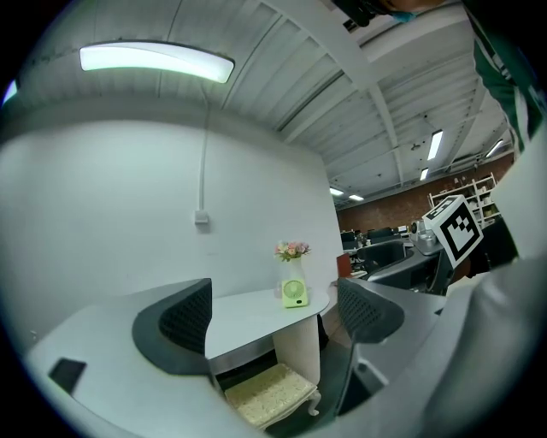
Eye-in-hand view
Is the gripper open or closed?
Open

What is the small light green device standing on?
A white table

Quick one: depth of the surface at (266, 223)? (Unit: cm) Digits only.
119

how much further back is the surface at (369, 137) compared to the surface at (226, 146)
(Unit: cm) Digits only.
73

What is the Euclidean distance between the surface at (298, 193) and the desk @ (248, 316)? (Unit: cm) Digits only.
137

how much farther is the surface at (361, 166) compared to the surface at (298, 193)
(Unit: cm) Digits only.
130

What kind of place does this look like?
An indoor office or lab

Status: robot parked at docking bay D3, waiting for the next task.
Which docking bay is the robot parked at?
D3

